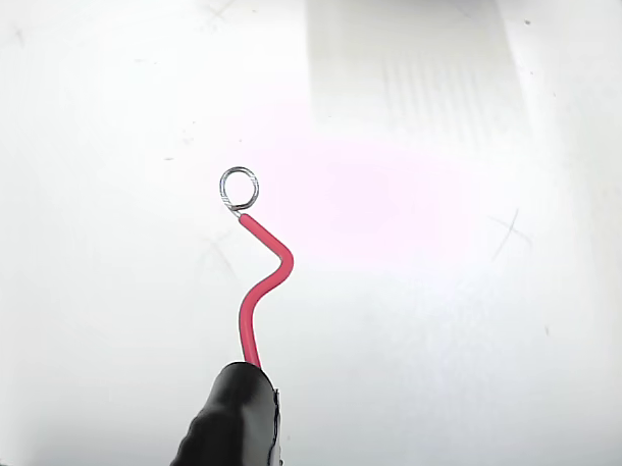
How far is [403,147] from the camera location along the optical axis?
26.8cm

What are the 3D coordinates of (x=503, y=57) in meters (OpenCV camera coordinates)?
(0.083, -0.076, 0.286)

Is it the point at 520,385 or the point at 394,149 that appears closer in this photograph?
the point at 520,385

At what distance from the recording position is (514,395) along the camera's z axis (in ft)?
0.74

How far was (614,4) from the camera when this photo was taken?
11.87 inches

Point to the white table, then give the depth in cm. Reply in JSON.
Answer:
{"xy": [470, 323], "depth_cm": 23.7}

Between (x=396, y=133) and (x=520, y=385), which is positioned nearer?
(x=520, y=385)

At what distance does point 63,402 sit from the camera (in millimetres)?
229

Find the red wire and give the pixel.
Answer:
(260,293)

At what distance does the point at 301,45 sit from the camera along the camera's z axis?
0.29m

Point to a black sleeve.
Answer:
[231,419]

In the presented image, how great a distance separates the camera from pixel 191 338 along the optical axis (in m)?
0.24

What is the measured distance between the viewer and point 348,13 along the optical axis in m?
0.30

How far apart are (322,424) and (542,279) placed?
9.4 cm

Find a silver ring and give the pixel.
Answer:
[240, 188]

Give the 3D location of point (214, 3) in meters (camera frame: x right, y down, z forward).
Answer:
(-0.045, -0.105, 0.305)

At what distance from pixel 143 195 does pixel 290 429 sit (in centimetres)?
10.5

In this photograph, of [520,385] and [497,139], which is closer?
[520,385]

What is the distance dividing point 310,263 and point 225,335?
39 millimetres

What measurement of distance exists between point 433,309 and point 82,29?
0.20m

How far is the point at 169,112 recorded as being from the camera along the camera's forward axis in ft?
0.92
